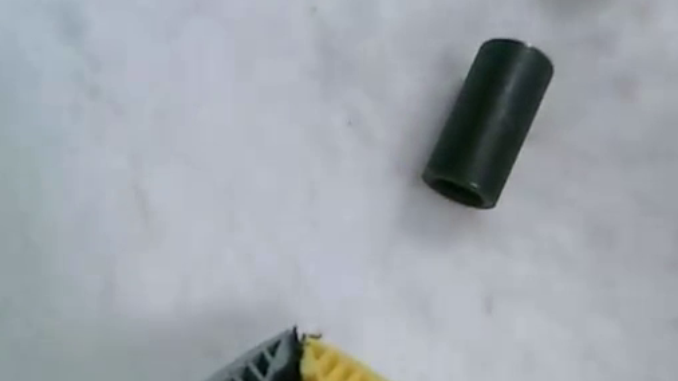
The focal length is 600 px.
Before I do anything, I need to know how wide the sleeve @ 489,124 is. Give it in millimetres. I'd estimate 17mm.
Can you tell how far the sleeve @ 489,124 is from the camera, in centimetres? Roughly 12.9cm from the viewpoint.
